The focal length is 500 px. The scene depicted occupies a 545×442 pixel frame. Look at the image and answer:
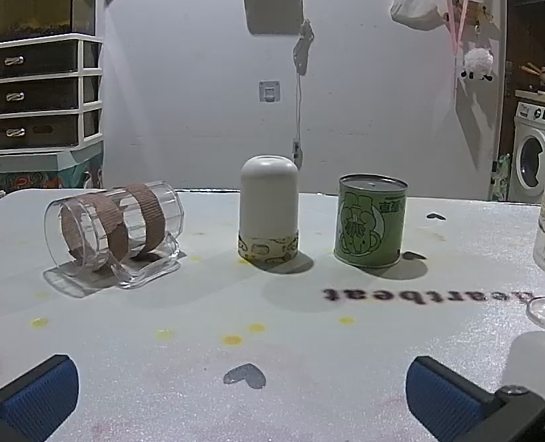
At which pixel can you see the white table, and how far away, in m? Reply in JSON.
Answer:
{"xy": [177, 411], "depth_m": 0.282}

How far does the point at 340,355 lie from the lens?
1.153 ft

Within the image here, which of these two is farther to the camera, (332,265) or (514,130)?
(514,130)

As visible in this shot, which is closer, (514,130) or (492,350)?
(492,350)

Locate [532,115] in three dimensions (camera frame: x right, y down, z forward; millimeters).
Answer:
(1679, -690, 2849)

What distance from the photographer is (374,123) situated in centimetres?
132.8

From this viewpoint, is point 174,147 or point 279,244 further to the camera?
point 174,147

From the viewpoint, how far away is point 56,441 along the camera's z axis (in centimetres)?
24.5

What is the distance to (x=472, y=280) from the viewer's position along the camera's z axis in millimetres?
481

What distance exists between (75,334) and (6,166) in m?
0.88

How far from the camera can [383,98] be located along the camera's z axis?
1.31m

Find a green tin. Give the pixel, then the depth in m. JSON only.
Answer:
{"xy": [372, 220], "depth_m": 0.491}

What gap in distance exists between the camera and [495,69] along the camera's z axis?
1276 millimetres

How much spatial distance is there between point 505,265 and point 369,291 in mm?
187

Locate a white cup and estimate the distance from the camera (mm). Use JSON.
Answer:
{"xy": [268, 220], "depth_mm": 505}

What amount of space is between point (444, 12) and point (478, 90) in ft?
0.78

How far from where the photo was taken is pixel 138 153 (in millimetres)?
1362

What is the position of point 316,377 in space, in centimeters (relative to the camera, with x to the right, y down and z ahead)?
(3.0, 10.5, 32.2)

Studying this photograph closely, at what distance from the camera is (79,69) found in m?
1.10

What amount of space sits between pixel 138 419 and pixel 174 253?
0.828 ft
